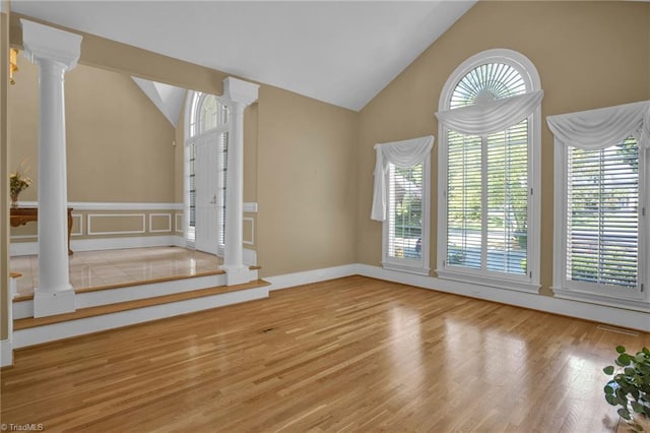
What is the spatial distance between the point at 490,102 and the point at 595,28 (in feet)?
3.84

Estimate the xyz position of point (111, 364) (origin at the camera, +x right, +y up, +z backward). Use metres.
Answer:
(-1.59, -1.10, -2.57)

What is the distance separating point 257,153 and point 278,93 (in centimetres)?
95

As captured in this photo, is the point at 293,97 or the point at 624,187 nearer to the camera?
the point at 624,187

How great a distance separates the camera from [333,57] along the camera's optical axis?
15.2 feet

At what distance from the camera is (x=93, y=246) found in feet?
21.0

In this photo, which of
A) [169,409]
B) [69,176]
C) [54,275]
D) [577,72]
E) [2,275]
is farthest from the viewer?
[69,176]

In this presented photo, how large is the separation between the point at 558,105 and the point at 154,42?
4.41 meters

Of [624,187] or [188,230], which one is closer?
[624,187]

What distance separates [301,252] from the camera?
17.1ft

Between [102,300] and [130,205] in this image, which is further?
[130,205]

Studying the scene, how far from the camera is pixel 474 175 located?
4.49m

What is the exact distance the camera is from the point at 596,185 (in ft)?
11.7

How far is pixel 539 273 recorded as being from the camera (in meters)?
3.97

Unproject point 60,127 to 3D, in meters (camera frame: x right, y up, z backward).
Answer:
(-2.39, 0.80, -3.13)

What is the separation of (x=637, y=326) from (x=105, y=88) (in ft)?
27.9

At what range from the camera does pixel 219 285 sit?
4.28 metres

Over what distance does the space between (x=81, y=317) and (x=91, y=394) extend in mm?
1188

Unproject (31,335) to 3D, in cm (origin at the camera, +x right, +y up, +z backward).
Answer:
(-241, -98, -285)

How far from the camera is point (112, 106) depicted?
6.54 metres

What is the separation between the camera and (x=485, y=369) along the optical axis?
2539 mm

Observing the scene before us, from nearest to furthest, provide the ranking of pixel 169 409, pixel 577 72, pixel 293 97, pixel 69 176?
1. pixel 169 409
2. pixel 577 72
3. pixel 293 97
4. pixel 69 176

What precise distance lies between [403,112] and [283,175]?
2089mm
